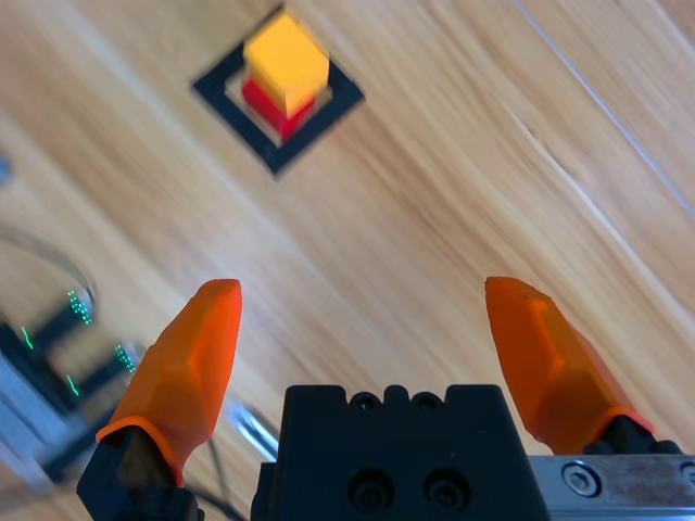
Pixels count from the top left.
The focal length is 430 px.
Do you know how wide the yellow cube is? Roughly 0.053 m.
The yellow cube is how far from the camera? Estimated at 0.268 m.
